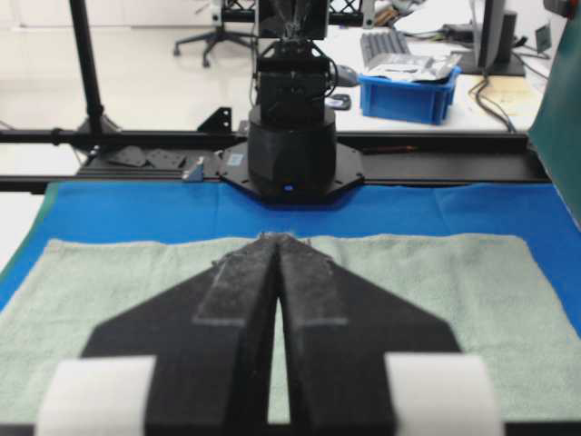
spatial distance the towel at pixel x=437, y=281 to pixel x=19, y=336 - 36.7 centimeters
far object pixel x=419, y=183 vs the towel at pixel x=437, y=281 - pixel x=419, y=183
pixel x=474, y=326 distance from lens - 50.2 centimeters
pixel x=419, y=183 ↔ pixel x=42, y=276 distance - 44.4 centimeters
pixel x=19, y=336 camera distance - 48.1 centimeters
